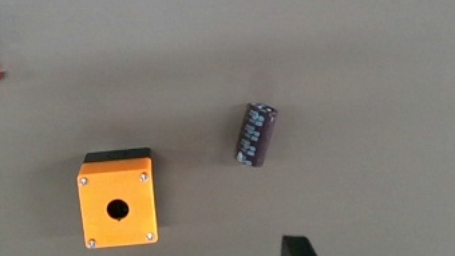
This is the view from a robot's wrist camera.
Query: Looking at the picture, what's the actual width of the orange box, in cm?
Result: Best guess: 7.2 centimeters.
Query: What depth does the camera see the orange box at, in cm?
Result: It's about 50.2 centimeters away.
